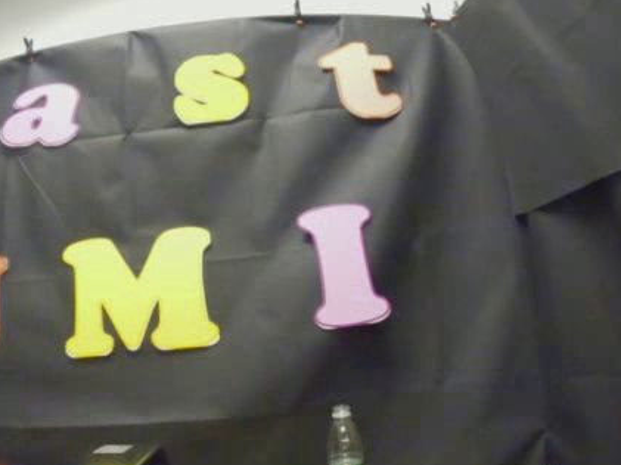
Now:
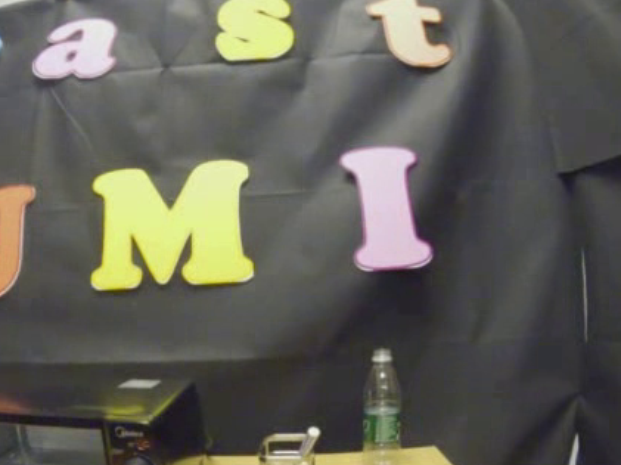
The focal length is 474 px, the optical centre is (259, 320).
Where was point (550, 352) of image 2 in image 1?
[514, 391]
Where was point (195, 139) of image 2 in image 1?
[158, 206]
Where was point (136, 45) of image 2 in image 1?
[98, 110]
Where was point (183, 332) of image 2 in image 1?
[155, 396]
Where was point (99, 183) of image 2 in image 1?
[68, 253]
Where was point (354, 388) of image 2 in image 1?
[318, 443]
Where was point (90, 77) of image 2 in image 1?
[55, 145]
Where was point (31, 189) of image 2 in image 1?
[4, 260]
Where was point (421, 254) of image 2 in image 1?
[379, 310]
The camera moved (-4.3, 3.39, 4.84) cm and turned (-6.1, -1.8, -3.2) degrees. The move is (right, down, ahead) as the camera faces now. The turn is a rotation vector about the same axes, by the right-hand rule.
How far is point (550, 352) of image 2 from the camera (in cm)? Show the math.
Same point in image 1: (514, 391)
Lens distortion: too large to triangulate
Estimated depth ≈ 90.1 cm
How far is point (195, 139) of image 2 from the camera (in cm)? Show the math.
Same point in image 1: (158, 206)
Lens distortion: too large to triangulate
Estimated depth ≈ 101.4 cm
